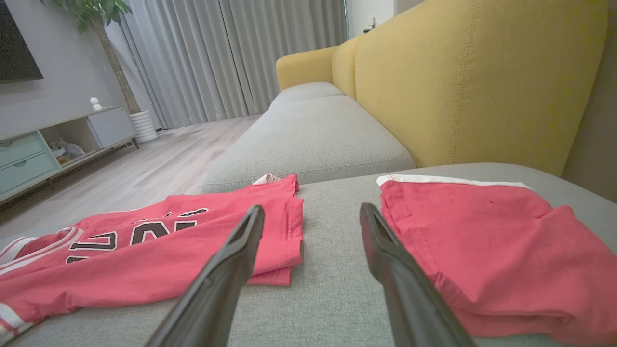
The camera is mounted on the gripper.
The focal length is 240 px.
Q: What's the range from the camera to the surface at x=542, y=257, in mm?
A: 160 mm
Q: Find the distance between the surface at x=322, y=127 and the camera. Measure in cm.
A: 75.0 cm
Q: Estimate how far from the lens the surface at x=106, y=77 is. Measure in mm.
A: 2620 mm
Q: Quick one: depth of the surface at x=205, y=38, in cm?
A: 308.0 cm
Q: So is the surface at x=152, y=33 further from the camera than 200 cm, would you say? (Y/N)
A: Y
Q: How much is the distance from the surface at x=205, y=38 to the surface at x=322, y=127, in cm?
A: 329.0 cm
